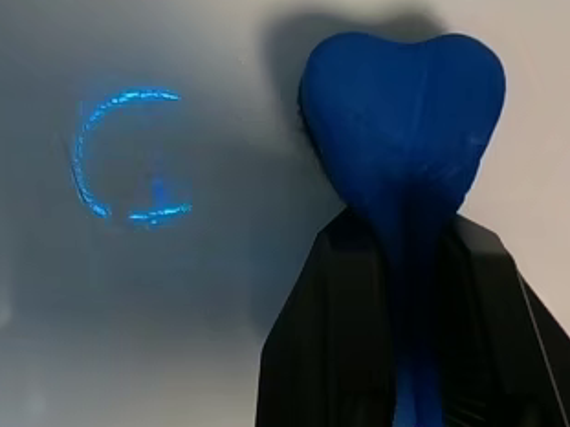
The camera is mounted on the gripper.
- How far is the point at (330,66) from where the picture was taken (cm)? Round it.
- 13 cm.
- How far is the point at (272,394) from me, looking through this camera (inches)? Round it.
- 4 in.
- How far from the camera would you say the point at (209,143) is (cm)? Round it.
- 15 cm.
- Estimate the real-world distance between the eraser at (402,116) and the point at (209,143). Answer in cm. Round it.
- 4 cm.
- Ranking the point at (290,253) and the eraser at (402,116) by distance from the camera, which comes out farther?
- The point at (290,253).
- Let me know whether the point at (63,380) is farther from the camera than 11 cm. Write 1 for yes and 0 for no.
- 1
